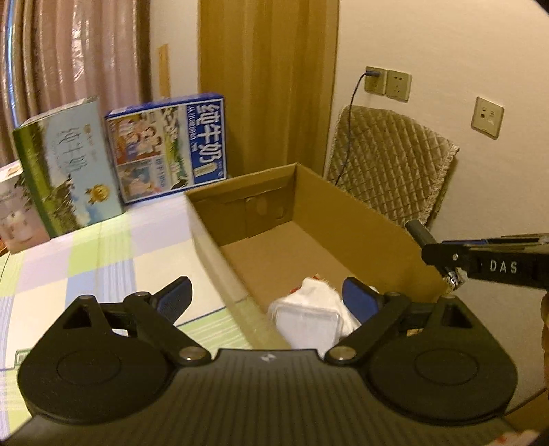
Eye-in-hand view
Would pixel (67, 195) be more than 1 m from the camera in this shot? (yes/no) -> no
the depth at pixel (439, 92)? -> Somewhere near 53.2 cm.
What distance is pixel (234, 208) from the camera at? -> I'd say 43.3 cm.
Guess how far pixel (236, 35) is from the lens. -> Approximately 56.6 cm.
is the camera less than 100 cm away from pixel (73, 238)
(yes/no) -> yes
